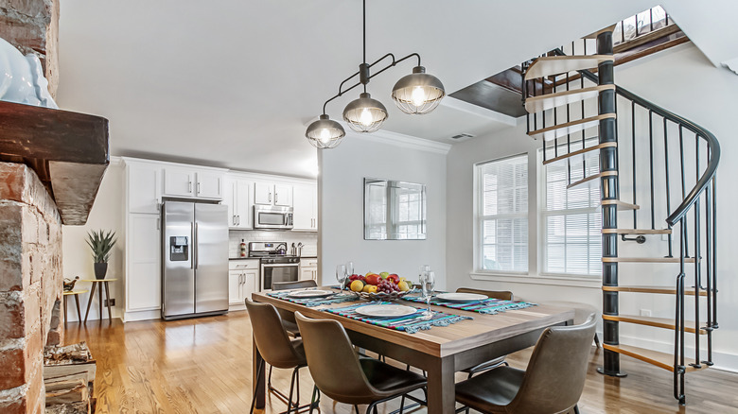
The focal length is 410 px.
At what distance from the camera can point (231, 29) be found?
2430 mm

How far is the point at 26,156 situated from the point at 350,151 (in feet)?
13.0

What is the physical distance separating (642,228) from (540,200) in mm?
1013

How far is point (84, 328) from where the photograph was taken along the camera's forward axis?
5062 mm

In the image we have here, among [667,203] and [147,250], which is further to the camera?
[147,250]

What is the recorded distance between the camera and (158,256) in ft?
18.6

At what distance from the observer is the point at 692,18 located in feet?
8.02

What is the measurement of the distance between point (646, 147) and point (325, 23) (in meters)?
3.00

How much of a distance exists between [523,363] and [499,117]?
8.26 ft

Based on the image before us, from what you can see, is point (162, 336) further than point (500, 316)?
Yes

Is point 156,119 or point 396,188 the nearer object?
point 156,119

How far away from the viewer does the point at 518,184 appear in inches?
183

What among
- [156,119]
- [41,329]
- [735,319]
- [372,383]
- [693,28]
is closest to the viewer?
[41,329]

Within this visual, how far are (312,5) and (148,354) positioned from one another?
3.48 m

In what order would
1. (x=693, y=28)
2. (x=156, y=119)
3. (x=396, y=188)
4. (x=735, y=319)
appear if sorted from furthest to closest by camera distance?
1. (x=396, y=188)
2. (x=156, y=119)
3. (x=735, y=319)
4. (x=693, y=28)

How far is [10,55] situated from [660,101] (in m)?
4.27

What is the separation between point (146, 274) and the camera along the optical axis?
5566mm

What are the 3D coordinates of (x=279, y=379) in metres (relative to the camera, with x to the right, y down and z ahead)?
(-0.70, 1.35, 3.19)

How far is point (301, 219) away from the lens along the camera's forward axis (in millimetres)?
7262

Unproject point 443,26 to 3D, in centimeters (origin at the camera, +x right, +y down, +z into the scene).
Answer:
(44, -106, 241)

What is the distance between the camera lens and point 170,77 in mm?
3057

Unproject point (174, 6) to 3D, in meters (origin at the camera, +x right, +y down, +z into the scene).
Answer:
(-1.03, -1.07, 2.17)

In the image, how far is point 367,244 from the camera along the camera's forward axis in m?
4.58
